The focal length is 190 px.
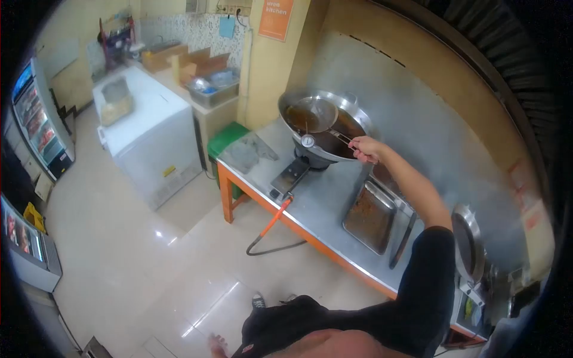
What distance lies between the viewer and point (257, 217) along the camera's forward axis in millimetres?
1577

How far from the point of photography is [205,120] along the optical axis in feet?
4.10

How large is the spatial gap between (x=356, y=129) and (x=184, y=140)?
1258 millimetres

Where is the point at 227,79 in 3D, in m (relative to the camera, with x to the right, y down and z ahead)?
(-0.450, -0.808, 1.314)

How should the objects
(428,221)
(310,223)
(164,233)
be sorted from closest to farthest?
1. (428,221)
2. (310,223)
3. (164,233)

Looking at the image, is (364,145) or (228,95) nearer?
(364,145)

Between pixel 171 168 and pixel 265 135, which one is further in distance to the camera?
pixel 171 168

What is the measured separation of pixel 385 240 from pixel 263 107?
3.806 ft

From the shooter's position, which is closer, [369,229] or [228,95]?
[369,229]

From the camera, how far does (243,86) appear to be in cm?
122.5

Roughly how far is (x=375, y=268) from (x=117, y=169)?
158.5 centimetres

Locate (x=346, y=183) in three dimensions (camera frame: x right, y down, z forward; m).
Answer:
(0.367, 0.031, 1.024)

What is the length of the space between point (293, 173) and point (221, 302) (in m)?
1.16

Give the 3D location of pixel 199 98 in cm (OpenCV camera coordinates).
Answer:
(-61.2, -57.8, 116.7)

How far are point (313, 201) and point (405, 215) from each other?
640 mm

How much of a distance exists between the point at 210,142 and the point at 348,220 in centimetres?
106.4

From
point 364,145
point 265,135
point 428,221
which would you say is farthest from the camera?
point 265,135

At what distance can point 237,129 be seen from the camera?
4.740ft

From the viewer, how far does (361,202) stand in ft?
3.10

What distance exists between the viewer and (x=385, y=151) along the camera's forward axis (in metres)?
0.43

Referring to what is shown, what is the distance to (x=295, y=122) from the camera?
890 mm

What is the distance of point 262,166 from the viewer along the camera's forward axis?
94.7 cm

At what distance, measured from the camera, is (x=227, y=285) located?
1.23 meters
